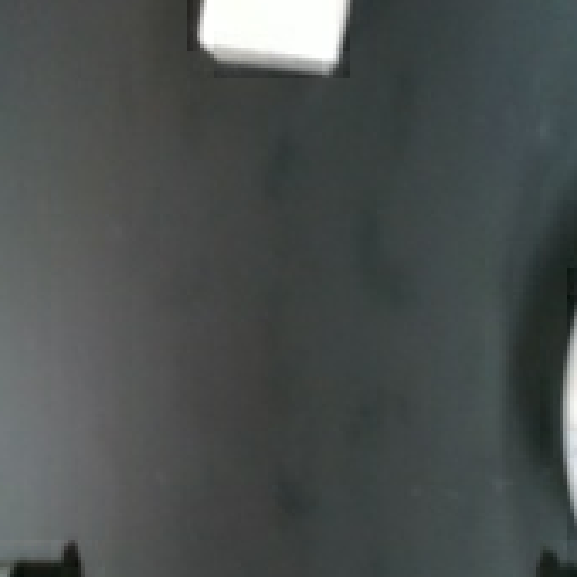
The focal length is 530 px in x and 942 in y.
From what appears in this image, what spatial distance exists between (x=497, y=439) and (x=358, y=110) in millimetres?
78

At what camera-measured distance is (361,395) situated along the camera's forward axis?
181 millimetres

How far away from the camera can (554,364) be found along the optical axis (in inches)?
7.05

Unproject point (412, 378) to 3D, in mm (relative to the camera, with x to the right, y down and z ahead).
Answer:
(41, 17, 180)

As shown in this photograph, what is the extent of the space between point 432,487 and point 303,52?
0.096m

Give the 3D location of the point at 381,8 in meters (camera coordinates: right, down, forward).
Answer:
(0.029, -0.049, 0.170)

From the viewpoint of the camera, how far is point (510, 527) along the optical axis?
0.604 feet

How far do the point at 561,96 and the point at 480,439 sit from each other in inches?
2.62

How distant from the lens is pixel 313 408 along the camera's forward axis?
18.1cm

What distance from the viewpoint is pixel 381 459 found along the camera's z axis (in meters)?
0.182

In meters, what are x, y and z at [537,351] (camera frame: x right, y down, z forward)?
(0.082, 0.012, 0.179)

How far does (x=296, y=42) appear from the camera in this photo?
0.450 feet

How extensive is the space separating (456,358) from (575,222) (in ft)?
0.144

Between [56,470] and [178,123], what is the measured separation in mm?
80

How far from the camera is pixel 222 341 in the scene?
17.9 cm

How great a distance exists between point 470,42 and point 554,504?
0.091 metres

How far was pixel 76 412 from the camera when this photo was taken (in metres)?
0.182

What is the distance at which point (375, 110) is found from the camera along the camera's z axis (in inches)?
6.80
